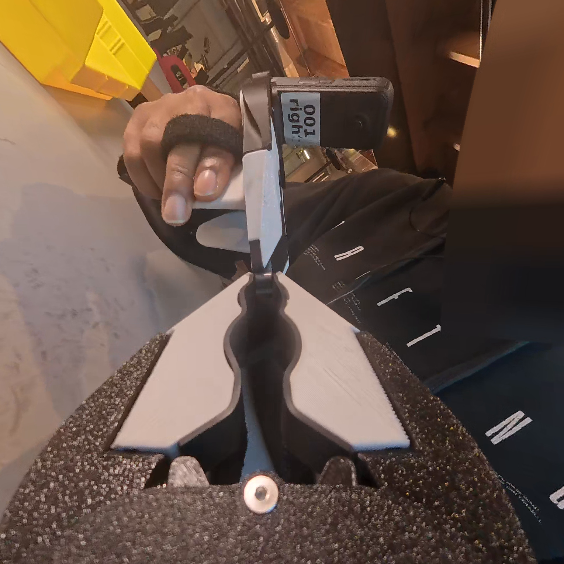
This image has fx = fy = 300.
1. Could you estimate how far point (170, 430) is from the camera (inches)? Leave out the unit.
2.5
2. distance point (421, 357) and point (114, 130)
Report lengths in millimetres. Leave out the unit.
483
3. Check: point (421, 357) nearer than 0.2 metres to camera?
No.
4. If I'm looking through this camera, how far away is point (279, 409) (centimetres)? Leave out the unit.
25.7
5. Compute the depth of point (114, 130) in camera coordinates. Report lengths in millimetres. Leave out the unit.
428
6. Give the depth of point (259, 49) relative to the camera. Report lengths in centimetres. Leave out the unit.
515.5
